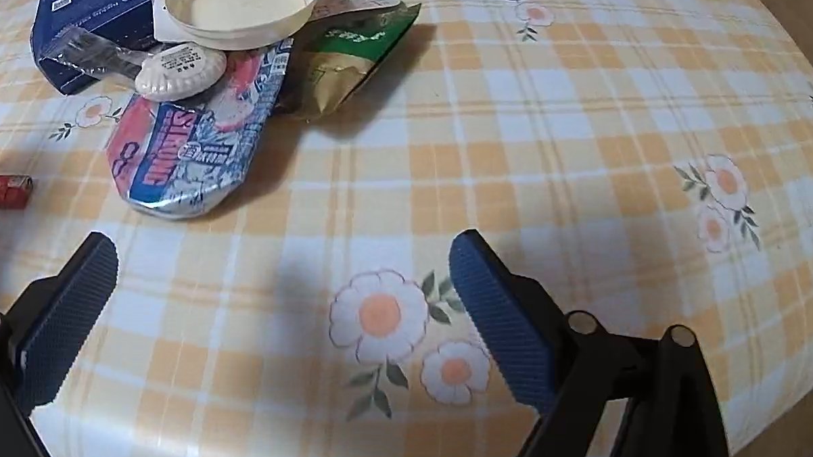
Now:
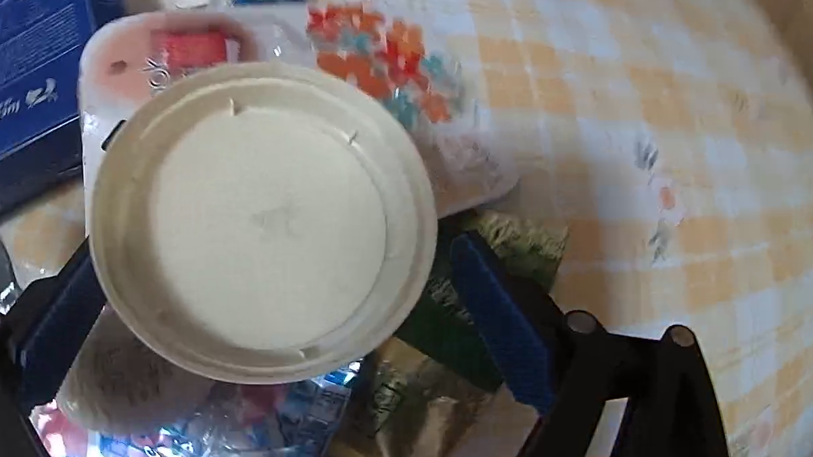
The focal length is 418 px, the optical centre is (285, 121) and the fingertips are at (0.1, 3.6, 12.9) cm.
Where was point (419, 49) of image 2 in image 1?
out of view
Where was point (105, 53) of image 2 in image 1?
out of view
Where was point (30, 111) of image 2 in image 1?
[125, 3]
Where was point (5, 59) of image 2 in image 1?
out of view
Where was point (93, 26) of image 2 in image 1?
out of view
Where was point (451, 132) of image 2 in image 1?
out of view
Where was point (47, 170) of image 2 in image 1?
[131, 34]
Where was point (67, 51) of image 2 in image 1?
out of view
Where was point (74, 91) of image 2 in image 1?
out of view
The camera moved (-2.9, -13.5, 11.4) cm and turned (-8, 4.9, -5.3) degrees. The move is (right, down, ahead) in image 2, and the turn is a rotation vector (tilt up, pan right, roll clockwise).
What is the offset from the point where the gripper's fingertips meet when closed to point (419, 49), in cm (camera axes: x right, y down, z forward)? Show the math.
In image 1: out of view, so can't triangulate
Depth by eye: about 18.8 cm
Right of the camera: about 6.3 cm
Down from the camera: about -3.4 cm
Offset = (right, down, depth) - fingertips = (6.3, -3.4, 18.8) - (0.1, 3.6, 12.9) = (6.2, -7.0, 5.9) cm
Between the fingers? no
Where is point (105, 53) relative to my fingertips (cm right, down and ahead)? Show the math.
In image 1: out of view, so can't triangulate
Depth by eye: about 15.2 cm
Right of the camera: about -7.1 cm
Down from the camera: about -2.7 cm
Offset = (right, down, depth) - fingertips = (-7.1, -2.7, 15.2) - (0.1, 3.6, 12.9) = (-7.2, -6.3, 2.3) cm
Between the fingers? no
